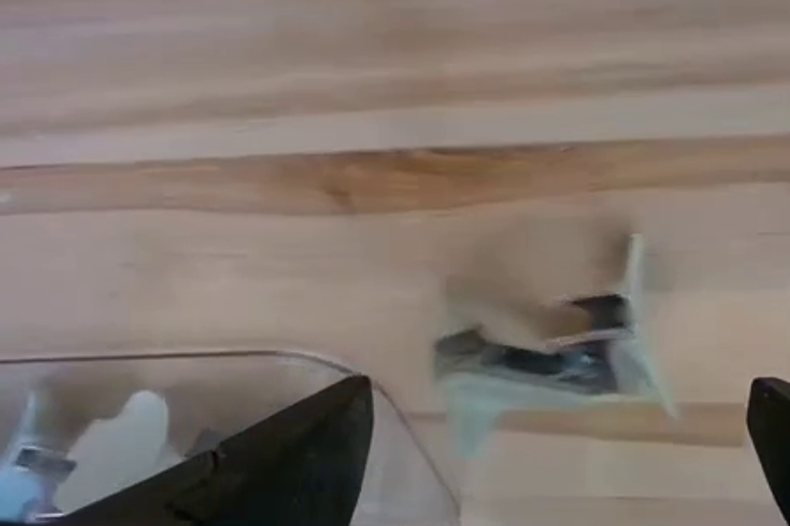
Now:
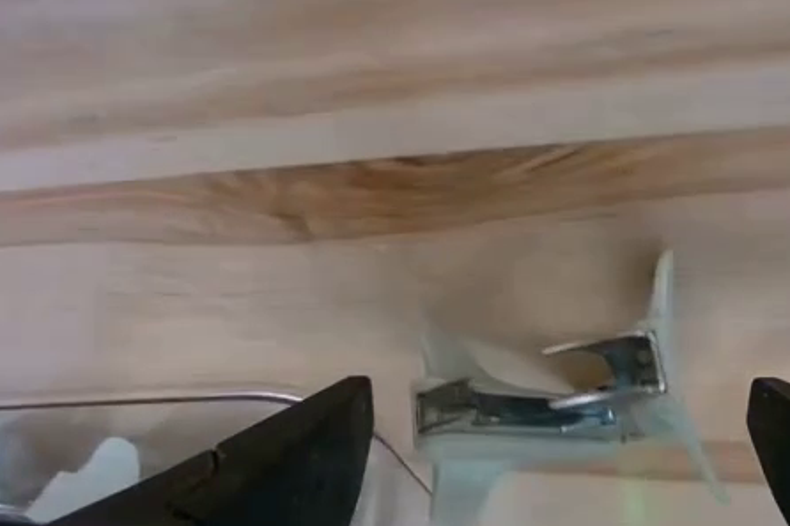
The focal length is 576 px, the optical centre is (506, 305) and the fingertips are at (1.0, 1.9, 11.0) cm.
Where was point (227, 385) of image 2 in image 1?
[259, 341]
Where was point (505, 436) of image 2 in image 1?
[505, 377]
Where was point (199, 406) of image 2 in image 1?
[229, 361]
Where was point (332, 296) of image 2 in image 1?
[366, 260]
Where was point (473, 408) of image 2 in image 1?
[479, 354]
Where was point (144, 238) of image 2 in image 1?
[210, 207]
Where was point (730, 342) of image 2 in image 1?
[686, 307]
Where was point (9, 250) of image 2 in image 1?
[86, 213]
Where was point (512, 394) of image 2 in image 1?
[511, 344]
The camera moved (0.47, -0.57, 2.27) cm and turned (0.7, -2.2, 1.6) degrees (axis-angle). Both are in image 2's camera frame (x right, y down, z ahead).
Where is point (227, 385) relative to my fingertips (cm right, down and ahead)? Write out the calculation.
In image 1: (259, 341)
Lens distortion: small
With the camera's turn undone = (259, 341) rotated by (-0.7, 2.2, -1.6) degrees = (286, 354)
Shift in x = 286 − 227 = 59 px
Pixels from centre = 286 − 506 = -220 px
Depth = (focal length × move right − pixels from centre × move ahead) ÷ shift = (576 × 0.47 − (-220) × 2.27) ÷ 59 = (270.72 − (-499.4)) ÷ 59 = 770.12 ÷ 59 = 13.1 cm
Right of the camera = (x − centre x) × depth ÷ focal length = (227 − 506) × 13.1 ÷ 576 = -6.3 cm
Down from the camera = (y − centre y) × depth ÷ focal length = (385 − 305) × 13.1 ÷ 576 = 1.8 cm
Offset = (right, down, depth) − fingertips = (-6.3, 1.8, 13.1) − (1.0, 1.9, 11.0) = (-7.3, -0.1, 2.1) cm
If I closed now, would that point be between the fingertips? no
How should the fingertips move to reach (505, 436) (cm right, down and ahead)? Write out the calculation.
In image 1: (505, 377)
Lens distortion: small
With the camera's turn undone = (505, 377) rotated by (-0.7, 2.2, -1.6) degrees = (529, 384)
Shift in y = 384 − 436 = -52 px
Pixels from centre = 384 − 305 = 79 px
Depth = (focal length × move down − pixels from centre × move ahead) ÷ shift = (576 × (-0.57) − 79 × 2.27) ÷ (-52) = (-328.32 − 179.33) ÷ (-52) = -507.65 ÷ (-52) = 9.8 cm
Right of the camera = (x − centre x) × depth ÷ focal length = (505 − 506) × 9.8 ÷ 576 = 0.0 cm
Down from the camera = (y − centre y) × depth ÷ focal length = (436 − 305) × 9.8 ÷ 576 = 2.2 cm
Offset = (right, down, depth) − fingertips = (0.0, 2.2, 9.8) − (1.0, 1.9, 11.0) = (-1.0, 0.3, -1.2) cm
If I closed now, would that point be between the fingertips? yes
